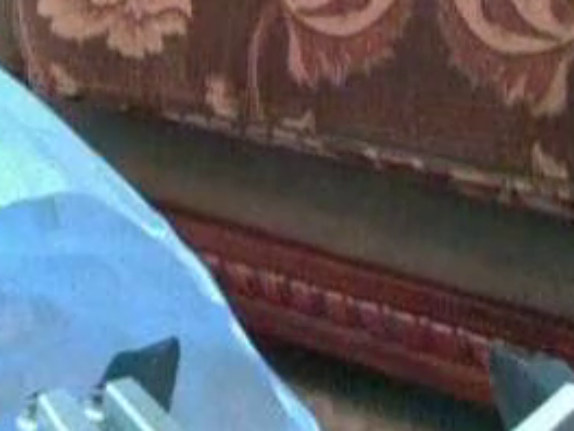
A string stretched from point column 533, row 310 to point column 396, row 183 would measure 0.169 m.
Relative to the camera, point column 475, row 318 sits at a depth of 0.746 m.
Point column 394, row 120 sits 0.654 m from the camera.
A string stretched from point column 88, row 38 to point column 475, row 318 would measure 0.462 m.
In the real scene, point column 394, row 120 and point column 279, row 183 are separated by 0.178 m, point to point.
